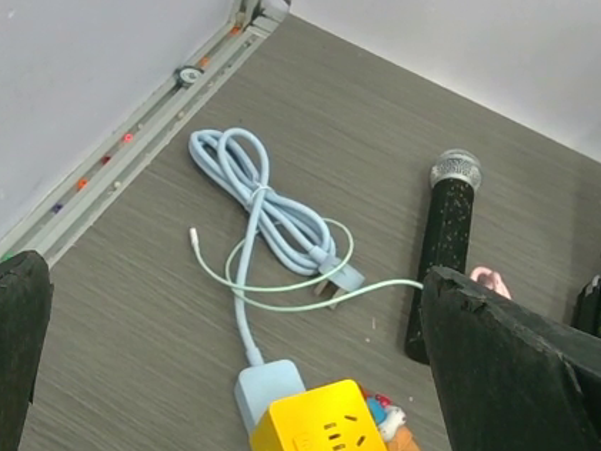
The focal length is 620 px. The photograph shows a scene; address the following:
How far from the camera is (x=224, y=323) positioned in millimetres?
482

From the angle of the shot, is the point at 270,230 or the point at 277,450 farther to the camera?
the point at 270,230

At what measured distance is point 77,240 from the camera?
490 mm

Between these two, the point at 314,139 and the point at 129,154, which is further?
the point at 314,139

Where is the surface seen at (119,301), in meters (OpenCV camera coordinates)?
(-0.140, 0.059, 0.467)

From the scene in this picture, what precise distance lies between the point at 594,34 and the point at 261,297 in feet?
1.560

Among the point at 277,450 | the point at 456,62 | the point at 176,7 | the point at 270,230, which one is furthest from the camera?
the point at 456,62

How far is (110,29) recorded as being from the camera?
522 millimetres

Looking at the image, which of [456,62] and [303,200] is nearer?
[303,200]

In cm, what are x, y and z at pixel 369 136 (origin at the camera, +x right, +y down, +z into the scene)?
(7.2, -9.7, 67.2)

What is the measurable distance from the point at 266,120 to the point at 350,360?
0.272 metres

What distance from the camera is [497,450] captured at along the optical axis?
111 mm

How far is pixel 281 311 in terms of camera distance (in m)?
0.503

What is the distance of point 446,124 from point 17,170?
467 millimetres

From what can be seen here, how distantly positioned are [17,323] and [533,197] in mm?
640

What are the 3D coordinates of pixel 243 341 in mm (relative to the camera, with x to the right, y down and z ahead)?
(-43, 86, 462)

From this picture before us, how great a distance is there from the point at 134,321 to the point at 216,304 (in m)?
0.066

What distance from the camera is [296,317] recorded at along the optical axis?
0.505m

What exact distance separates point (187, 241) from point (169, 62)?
10.34 inches

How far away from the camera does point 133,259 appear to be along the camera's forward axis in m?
0.493

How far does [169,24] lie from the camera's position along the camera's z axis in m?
0.632

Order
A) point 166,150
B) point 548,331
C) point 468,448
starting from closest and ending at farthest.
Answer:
point 548,331
point 468,448
point 166,150

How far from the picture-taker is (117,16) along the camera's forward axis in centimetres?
52.2
